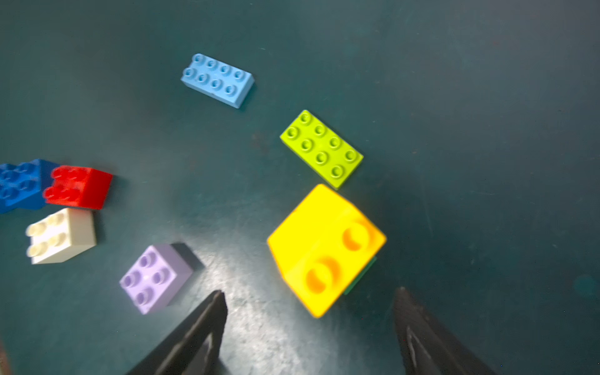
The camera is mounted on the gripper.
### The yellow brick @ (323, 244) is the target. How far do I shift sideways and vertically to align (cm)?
right 0.7, up 3.5

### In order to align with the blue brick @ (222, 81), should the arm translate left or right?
left

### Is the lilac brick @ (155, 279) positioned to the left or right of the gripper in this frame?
left

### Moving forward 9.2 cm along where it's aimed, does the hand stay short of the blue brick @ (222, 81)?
Yes.

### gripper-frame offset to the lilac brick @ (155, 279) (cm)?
left 10.9, down 3.8, forward 4.5

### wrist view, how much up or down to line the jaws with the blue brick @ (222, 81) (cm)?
up 8.0

